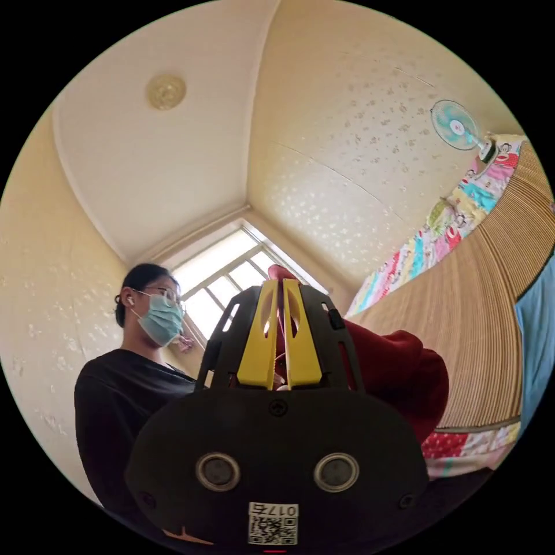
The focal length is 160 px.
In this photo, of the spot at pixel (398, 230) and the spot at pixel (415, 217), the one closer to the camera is the spot at pixel (415, 217).
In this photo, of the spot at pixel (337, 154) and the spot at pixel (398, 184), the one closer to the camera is the spot at pixel (398, 184).
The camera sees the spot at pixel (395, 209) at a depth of 1.7 metres.
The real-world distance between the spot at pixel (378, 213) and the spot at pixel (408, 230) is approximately 0.5 metres.
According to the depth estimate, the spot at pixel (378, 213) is 2.0 metres from the camera.
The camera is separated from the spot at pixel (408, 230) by 1.8 metres.
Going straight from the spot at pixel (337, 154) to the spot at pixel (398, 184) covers 1.0 metres.
